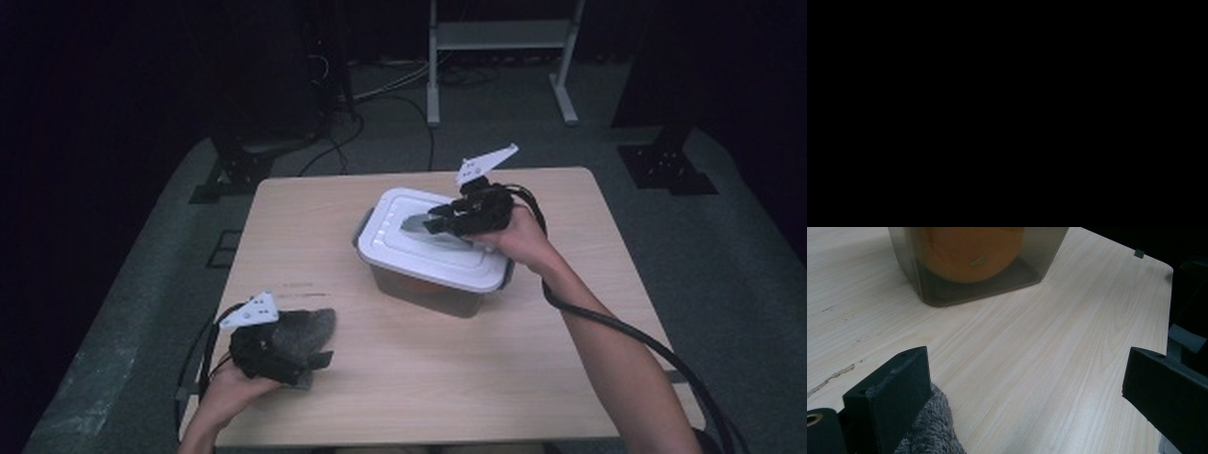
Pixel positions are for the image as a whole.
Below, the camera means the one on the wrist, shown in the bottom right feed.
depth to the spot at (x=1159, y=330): 0.309 meters
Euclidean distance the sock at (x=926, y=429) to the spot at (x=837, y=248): 0.314 meters
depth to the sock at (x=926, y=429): 0.117 meters
